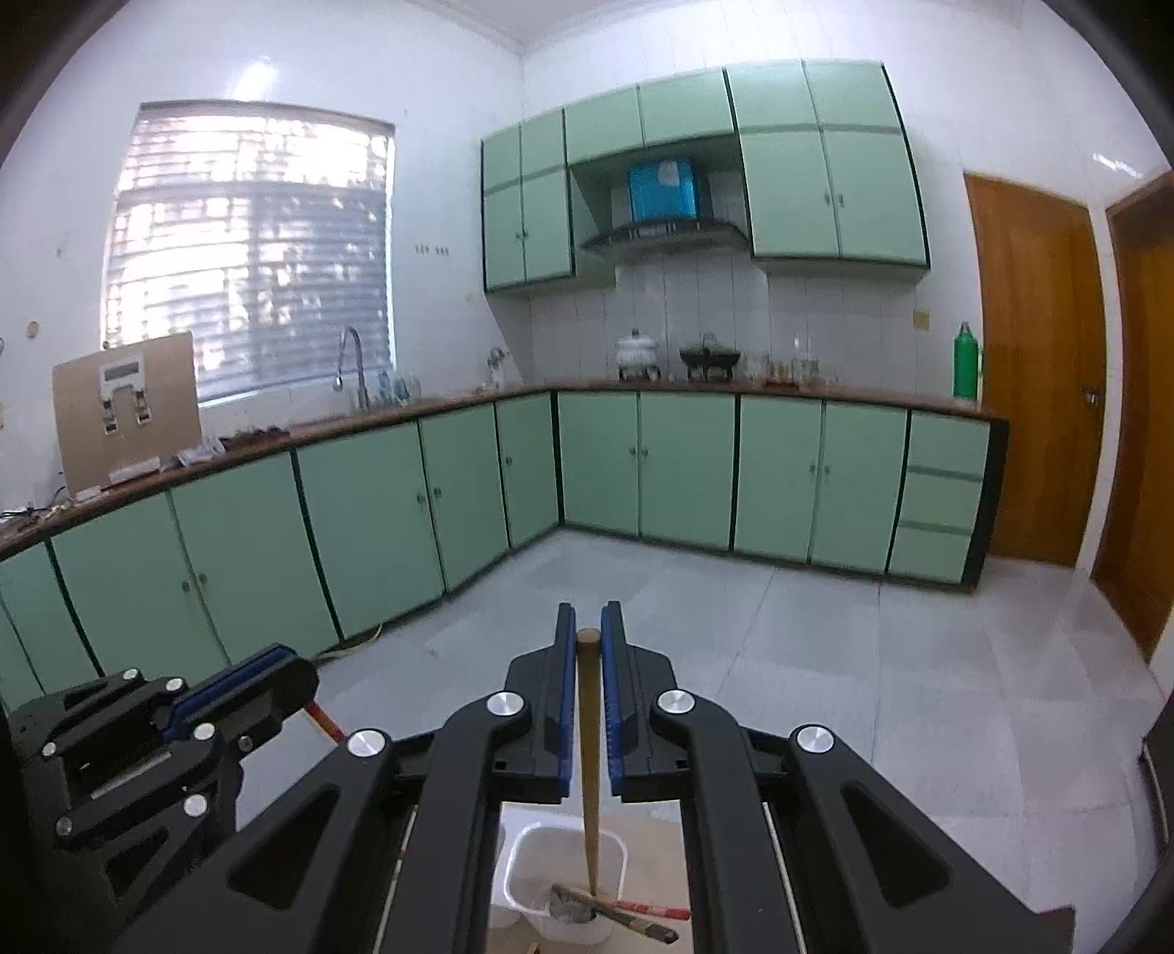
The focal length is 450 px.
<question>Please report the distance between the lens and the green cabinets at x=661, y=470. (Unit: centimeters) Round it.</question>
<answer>About 205 centimeters.</answer>
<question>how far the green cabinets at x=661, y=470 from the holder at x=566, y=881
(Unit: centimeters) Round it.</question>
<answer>About 191 centimeters.</answer>
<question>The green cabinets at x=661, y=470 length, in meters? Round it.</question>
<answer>About 0.69 meters.</answer>
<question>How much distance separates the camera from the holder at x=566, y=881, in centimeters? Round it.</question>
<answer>About 22 centimeters.</answer>
